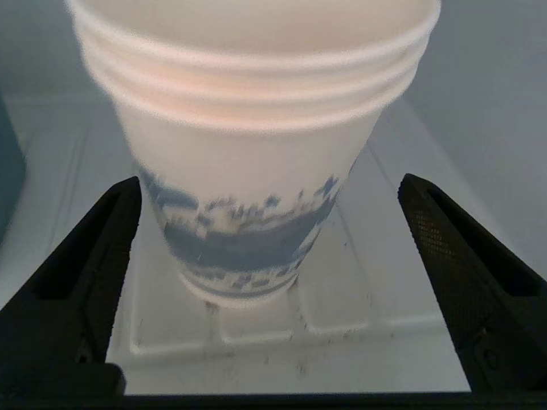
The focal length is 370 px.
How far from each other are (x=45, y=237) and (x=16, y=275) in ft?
0.069

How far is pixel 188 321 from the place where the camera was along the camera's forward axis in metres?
0.142

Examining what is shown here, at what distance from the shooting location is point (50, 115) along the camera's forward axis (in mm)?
213

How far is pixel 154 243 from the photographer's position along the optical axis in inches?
6.48

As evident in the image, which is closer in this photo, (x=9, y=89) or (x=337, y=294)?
(x=337, y=294)

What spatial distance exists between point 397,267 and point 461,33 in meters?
0.111

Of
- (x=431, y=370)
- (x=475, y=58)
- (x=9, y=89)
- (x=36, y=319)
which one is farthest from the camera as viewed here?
(x=9, y=89)

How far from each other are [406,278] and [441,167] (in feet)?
0.217

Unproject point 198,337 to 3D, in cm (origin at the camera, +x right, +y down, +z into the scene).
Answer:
(-2.9, 5.0, 13.9)

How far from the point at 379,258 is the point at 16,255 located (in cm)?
16.0

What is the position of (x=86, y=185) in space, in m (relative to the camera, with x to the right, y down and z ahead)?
(-0.095, -0.010, 0.183)

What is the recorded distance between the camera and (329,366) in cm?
13.8

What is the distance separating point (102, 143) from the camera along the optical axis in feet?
0.666

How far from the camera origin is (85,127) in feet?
0.690

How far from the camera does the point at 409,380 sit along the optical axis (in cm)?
13.8

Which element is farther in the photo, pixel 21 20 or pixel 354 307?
pixel 21 20

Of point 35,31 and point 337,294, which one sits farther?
point 35,31

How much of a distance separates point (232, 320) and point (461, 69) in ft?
0.503

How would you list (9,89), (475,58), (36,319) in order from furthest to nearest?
1. (9,89)
2. (475,58)
3. (36,319)

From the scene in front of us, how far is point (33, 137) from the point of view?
0.201 metres

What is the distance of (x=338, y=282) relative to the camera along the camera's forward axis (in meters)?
0.161

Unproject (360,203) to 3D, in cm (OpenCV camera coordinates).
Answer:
(4.3, -0.1, 19.1)

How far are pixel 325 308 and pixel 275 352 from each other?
0.091ft
